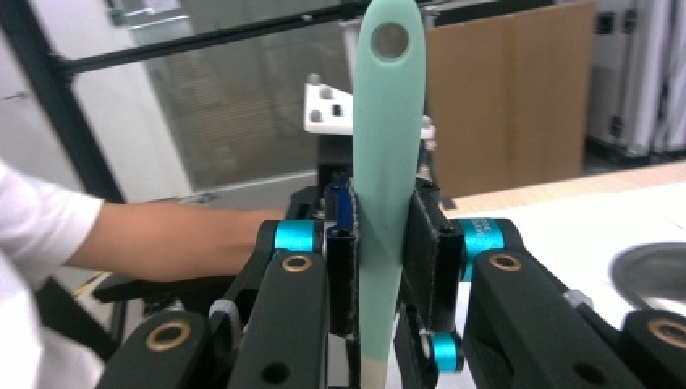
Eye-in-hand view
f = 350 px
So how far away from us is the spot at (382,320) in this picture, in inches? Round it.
Around 5 in.
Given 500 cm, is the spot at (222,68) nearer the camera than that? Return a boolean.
True
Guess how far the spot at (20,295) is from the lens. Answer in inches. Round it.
12 in, roughly.
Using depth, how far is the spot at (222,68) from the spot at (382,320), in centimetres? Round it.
Straight line: 242 cm.
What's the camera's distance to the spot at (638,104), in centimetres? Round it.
168 cm.
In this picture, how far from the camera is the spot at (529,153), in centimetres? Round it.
171 cm from the camera.
